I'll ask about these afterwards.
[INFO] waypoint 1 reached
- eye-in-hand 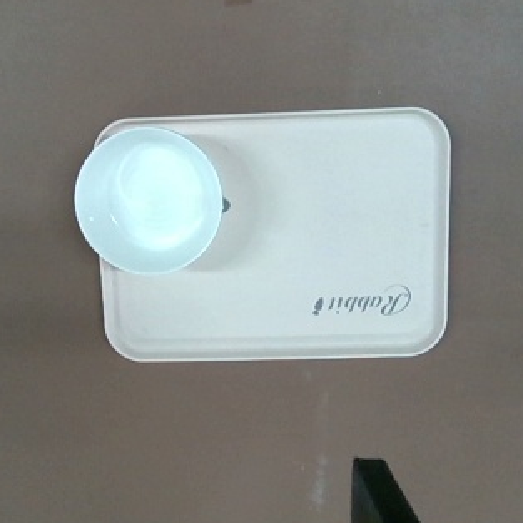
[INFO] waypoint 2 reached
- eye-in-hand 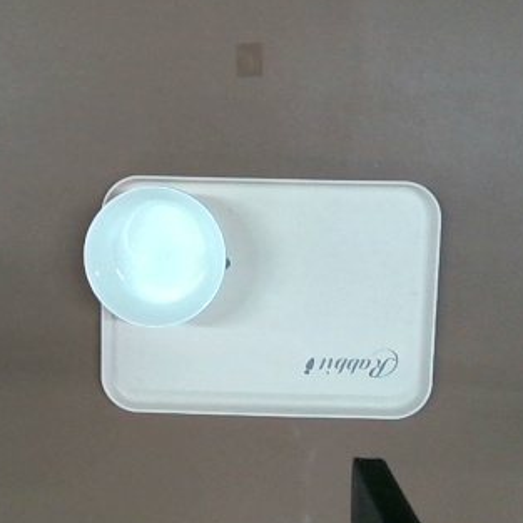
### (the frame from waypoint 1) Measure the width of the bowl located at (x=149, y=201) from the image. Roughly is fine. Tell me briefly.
0.12m or so.

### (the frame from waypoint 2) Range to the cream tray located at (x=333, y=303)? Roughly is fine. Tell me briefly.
I'd estimate 0.60m.

